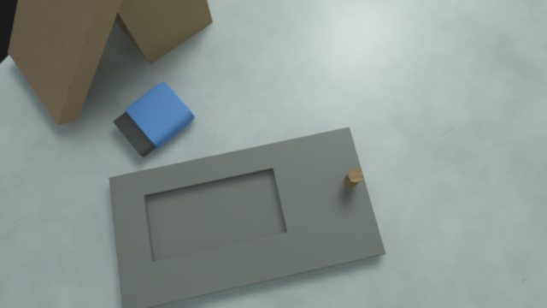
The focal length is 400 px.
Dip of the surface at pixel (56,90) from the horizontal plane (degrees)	46 deg
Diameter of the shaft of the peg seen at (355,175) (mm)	9 mm
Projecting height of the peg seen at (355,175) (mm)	19 mm
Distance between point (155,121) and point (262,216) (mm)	98 mm
